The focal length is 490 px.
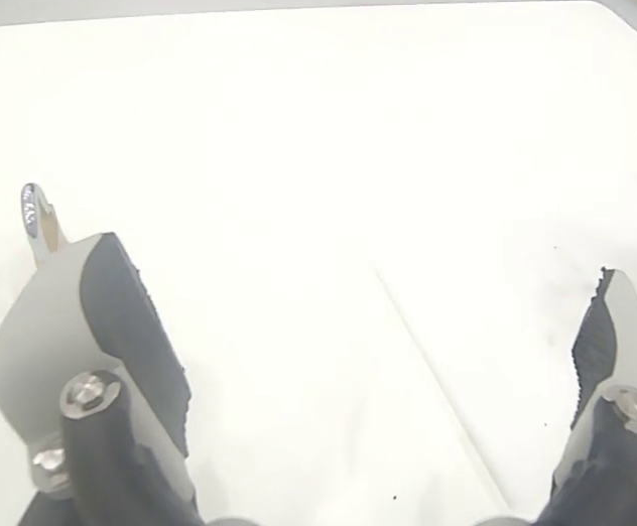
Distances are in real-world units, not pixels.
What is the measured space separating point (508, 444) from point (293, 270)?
17.4cm

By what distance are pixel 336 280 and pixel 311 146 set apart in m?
0.13

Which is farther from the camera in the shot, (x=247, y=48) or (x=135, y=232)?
(x=247, y=48)

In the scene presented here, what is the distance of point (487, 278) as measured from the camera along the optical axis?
0.35 meters

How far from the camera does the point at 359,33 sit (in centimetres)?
50.7

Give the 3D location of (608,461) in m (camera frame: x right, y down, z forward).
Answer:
(0.045, 0.031, 0.069)

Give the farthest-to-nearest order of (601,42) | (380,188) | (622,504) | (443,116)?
(601,42) → (443,116) → (380,188) → (622,504)

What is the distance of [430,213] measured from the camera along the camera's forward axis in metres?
0.38

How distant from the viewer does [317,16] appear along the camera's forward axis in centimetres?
50.8

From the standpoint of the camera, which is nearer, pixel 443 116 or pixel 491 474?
pixel 491 474

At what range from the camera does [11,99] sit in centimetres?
38.7

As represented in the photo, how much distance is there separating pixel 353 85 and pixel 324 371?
0.29 metres

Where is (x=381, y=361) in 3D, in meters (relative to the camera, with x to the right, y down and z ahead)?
(0.039, 0.061, 0.299)

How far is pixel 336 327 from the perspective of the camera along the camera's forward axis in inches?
12.20

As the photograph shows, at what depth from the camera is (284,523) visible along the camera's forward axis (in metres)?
0.24

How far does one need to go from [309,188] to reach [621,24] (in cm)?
62.6

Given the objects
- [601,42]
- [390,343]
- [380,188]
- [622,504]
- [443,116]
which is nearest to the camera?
[622,504]

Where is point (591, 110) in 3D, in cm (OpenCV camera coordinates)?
(30.9, -17.4, 50.7)

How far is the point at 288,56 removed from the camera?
1.522 feet

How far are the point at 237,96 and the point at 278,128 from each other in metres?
0.05

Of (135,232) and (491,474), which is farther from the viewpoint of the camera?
(135,232)

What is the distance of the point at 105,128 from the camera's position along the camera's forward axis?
1.254ft
